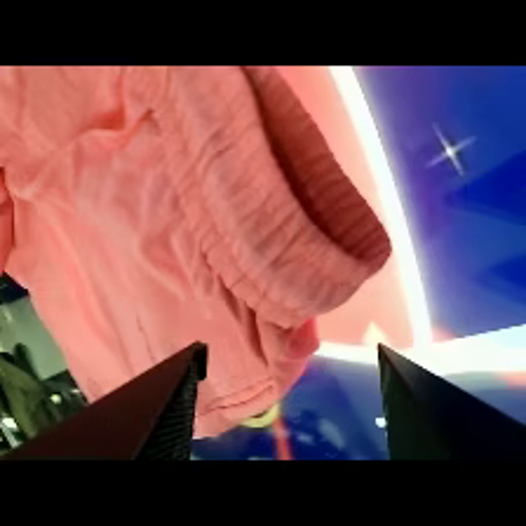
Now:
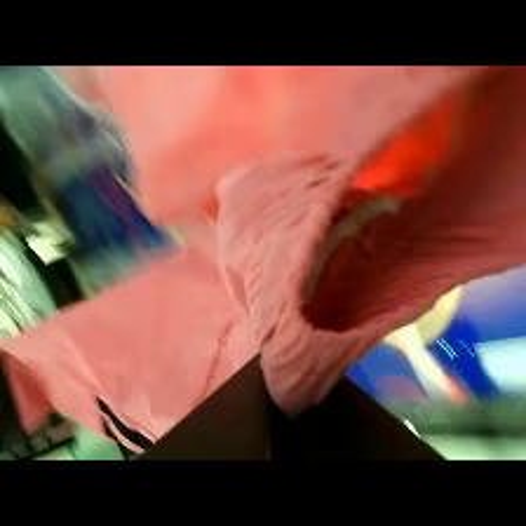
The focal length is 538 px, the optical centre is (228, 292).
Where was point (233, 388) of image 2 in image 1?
on the gripper
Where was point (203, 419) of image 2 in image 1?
on the gripper
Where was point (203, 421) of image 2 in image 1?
on the gripper
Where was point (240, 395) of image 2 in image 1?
on the gripper
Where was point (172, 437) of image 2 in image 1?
on the gripper
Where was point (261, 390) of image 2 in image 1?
on the gripper
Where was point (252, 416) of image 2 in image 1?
on the gripper
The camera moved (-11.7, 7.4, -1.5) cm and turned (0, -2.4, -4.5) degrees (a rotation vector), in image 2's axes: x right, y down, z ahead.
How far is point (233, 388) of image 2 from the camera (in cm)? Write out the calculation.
In image 1: it moves with the camera, so can't triangulate
Depth by eye ≈ 13.1 cm
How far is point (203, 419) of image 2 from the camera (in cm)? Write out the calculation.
In image 1: it moves with the camera, so can't triangulate
Depth by eye ≈ 11.3 cm
